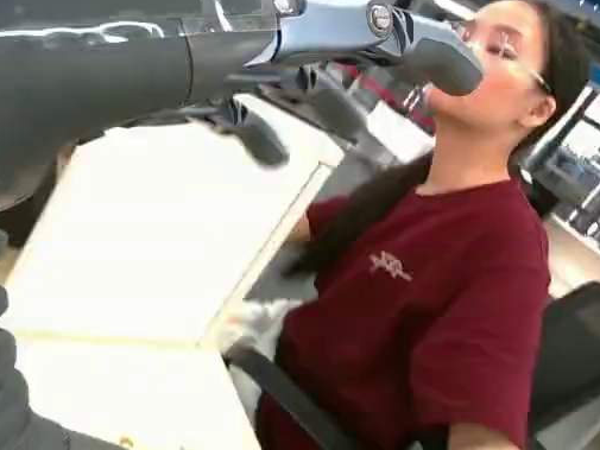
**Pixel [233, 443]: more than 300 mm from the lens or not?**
Yes.

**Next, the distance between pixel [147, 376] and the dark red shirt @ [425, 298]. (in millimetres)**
313 mm.

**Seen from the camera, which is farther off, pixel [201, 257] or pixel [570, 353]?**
Pixel [570, 353].

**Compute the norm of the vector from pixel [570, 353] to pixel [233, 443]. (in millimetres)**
401 mm.

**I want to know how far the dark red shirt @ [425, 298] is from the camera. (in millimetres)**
601 mm.

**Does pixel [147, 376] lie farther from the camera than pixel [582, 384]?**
No.

